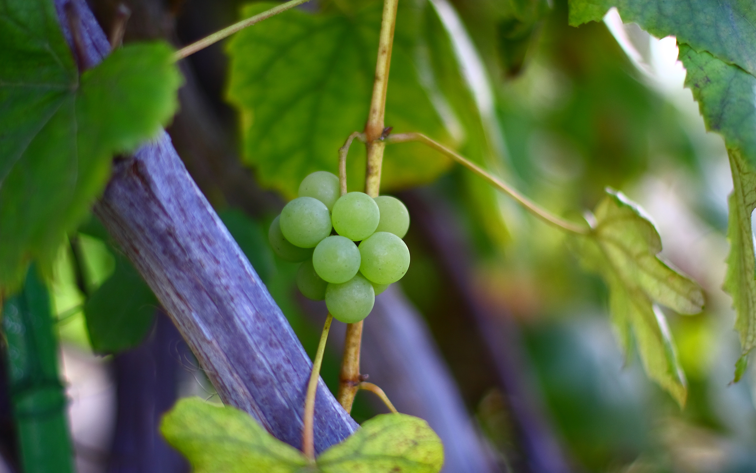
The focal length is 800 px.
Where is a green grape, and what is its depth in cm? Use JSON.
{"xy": [384, 258], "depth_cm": 21.5}
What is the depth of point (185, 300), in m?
0.200
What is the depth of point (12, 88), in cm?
20.4
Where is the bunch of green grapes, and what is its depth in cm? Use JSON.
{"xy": [342, 244], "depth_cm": 21.0}
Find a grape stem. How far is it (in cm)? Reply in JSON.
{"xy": [493, 181], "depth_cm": 25.6}
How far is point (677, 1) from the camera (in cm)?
23.3
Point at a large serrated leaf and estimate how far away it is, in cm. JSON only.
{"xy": [271, 454], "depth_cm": 18.9}
